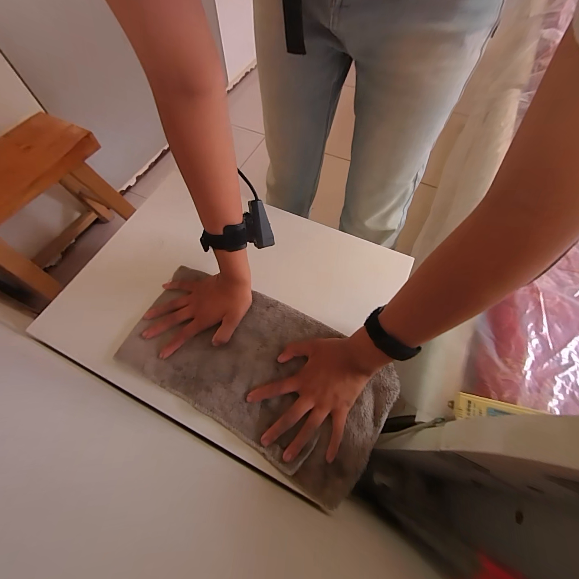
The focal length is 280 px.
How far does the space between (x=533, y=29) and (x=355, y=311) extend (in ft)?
4.198

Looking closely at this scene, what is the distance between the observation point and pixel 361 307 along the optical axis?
502 millimetres

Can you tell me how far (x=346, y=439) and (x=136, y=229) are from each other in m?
0.519

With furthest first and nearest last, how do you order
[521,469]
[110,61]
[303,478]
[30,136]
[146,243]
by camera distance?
[110,61] → [30,136] → [146,243] → [303,478] → [521,469]

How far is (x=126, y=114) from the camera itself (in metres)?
1.181

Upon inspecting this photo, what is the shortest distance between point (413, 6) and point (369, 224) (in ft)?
1.020

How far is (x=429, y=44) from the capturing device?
0.347 m

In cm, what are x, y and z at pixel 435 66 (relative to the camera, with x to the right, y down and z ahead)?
(19.0, -28.9, 36.0)

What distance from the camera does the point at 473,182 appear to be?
37.06 inches

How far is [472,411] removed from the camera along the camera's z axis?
36.9cm

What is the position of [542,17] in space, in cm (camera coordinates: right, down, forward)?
(88.1, -94.8, 96.6)

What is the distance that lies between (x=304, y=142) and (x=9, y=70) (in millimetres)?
1460

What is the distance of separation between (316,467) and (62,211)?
44.22 inches

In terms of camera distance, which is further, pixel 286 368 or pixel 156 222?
pixel 156 222

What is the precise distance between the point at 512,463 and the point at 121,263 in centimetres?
61.8

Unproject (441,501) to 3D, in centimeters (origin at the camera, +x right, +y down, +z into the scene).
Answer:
(29.4, 41.0, 53.8)

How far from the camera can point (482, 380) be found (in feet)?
1.361

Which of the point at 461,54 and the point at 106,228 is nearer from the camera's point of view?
the point at 461,54

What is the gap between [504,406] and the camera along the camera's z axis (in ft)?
1.144

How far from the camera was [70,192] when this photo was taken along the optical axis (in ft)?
3.022

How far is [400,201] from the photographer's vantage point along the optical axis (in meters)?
0.550

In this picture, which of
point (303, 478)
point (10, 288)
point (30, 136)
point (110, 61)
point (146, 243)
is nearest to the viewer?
point (303, 478)

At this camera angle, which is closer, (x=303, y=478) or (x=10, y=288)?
(x=303, y=478)
